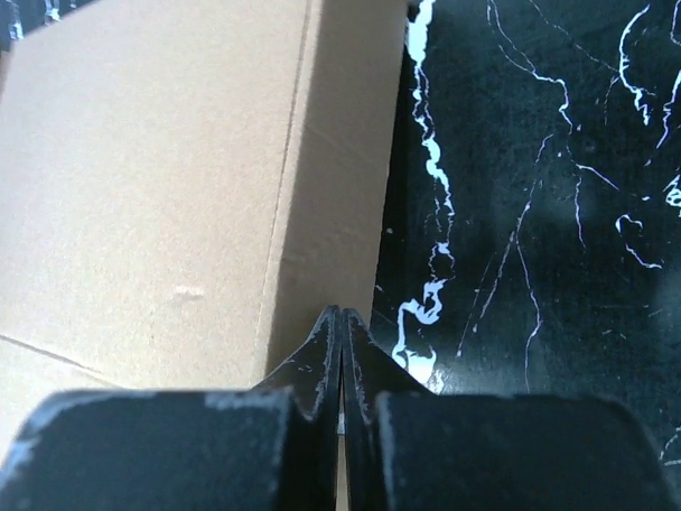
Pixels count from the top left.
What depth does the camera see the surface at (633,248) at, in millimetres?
160
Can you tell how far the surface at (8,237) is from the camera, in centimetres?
24.5
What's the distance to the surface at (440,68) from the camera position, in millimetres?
193
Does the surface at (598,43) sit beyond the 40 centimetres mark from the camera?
No
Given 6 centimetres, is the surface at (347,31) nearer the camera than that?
No
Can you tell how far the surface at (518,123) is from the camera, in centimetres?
17.8
